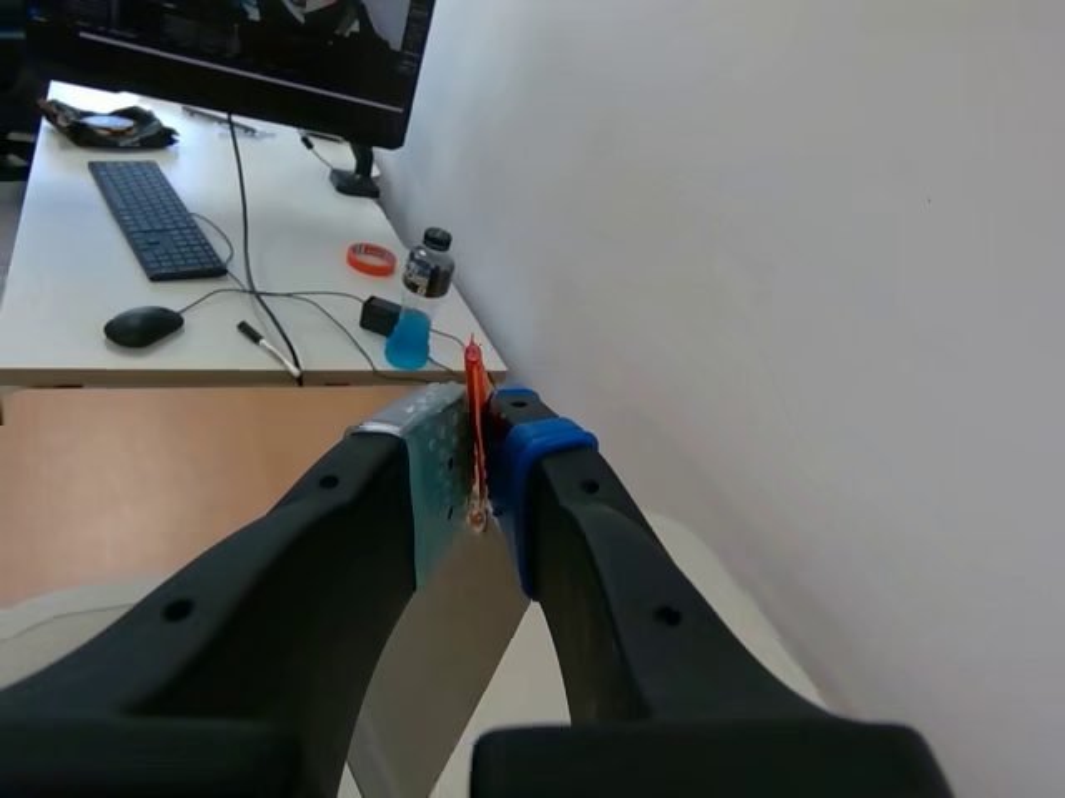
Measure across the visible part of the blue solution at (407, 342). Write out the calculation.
Physical size ≈ 9.3 cm
Edges: (406, 370), (410, 310)
Size in the image = sqrt((410 - 406)^2 + (370 - 310)^2) = 60 px
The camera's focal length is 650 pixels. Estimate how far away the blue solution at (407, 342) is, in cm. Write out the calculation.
Distance = focal length * physical size / size in the image = 650 * 9.3 / 60 = 100.8 cm
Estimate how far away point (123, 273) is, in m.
0.954
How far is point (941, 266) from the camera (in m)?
0.544
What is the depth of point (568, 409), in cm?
99.6
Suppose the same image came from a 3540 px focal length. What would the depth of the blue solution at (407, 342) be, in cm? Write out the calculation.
Distance = focal length * physical size / size in the image = 3540 * 9.3 / 60 = 548.7 cm
